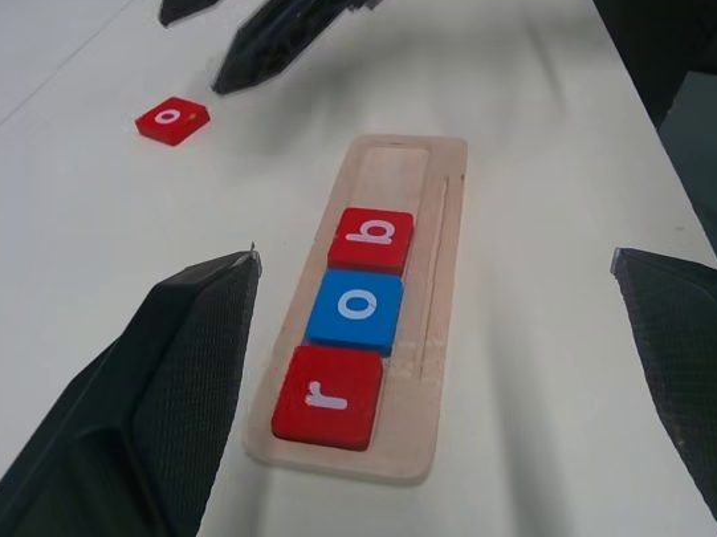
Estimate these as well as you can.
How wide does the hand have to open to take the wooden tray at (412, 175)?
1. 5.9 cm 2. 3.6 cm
1
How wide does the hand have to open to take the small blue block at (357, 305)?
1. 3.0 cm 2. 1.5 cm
1
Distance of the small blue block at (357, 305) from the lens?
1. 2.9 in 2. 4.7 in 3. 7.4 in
3
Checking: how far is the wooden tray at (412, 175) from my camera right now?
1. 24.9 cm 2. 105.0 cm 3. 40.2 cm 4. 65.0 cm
1
